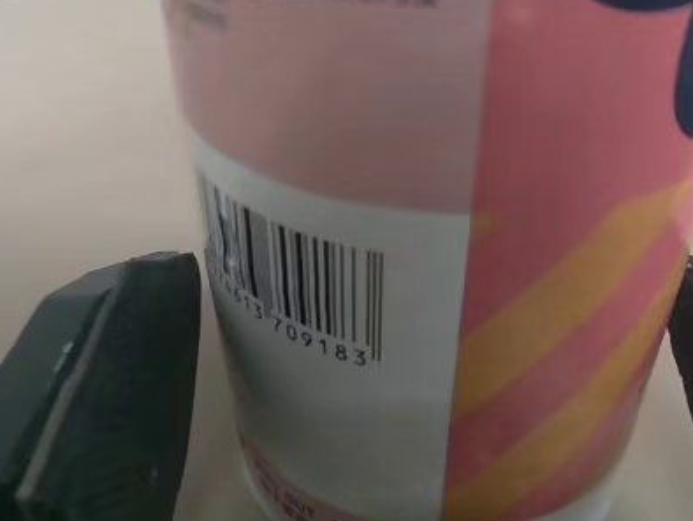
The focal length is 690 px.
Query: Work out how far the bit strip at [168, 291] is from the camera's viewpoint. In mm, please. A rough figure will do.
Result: Not in frame
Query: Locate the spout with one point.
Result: Spout not found
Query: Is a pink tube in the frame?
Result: Yes
